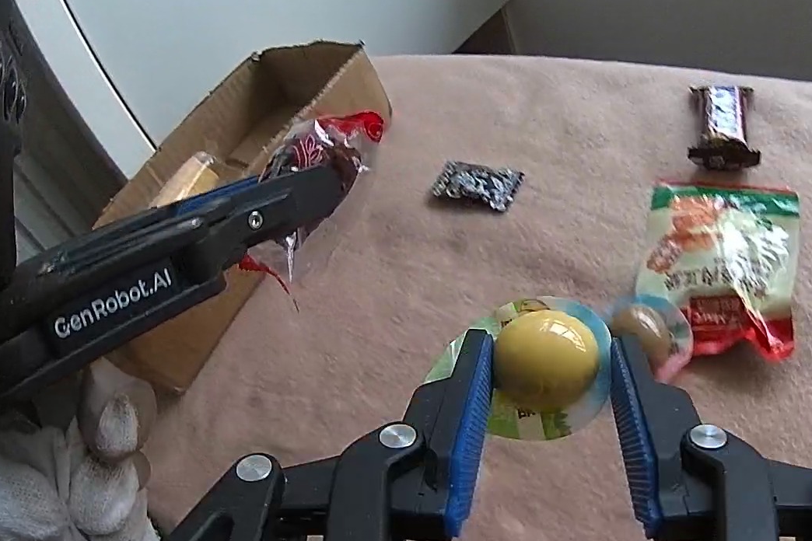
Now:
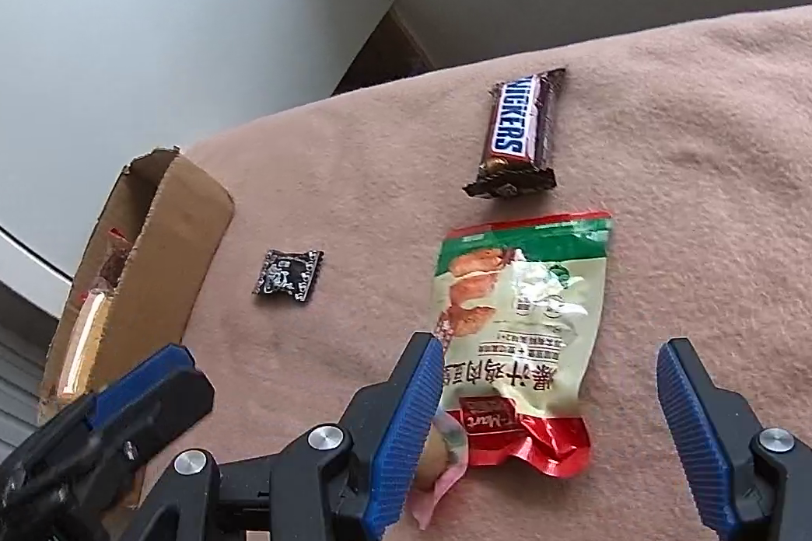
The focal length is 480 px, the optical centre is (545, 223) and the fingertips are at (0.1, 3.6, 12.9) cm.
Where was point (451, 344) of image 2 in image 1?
[681, 257]
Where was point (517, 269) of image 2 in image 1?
[734, 213]
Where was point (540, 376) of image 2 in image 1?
[758, 287]
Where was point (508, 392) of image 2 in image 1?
[741, 293]
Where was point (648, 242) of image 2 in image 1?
out of view
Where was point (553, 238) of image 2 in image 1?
[757, 199]
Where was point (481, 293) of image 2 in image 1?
[707, 224]
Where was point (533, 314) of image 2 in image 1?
[752, 244]
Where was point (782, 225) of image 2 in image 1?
out of view
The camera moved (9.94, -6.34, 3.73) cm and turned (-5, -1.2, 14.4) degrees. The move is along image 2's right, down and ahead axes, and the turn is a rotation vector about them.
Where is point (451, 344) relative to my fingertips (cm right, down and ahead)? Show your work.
Same point in image 1: (681, 257)
Lens distortion: small
Corrected for the turn = (681, 257) rotated by (5, 1.2, -14.4) degrees = (691, 179)
Parallax in x = 691 - 451 = 240 px
Pixels from centre = 691 - 545 = 146 px
Depth = (focal length * move right - pixels from centre * move ahead) / parallax = (480 * 9.94 - 146 * 3.73) / 240 = (4771.2 - 544.58) / 240 = 4226.62 / 240 = 17.6 cm
Right of the camera ≈ -3.6 cm
Down from the camera ≈ 4.6 cm
From the fingertips = (right, down, depth) - fingertips = (-3.6, 4.6, 17.6) - (0.1, 3.6, 12.9) = (-3.7, 1.0, 4.7) cm
Would closing now pinch that exact spot? no
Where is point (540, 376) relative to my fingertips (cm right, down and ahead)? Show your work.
Same point in image 1: (758, 287)
Lens distortion: too large to triangulate
Depth ≈ 15.1 cm
Right of the camera ≈ -0.2 cm
Down from the camera ≈ 5.0 cm
From the fingertips = (right, down, depth) - fingertips = (-0.2, 5.0, 15.1) - (0.1, 3.6, 12.9) = (-0.3, 1.4, 2.2) cm
Would closing now pinch that exact spot? no
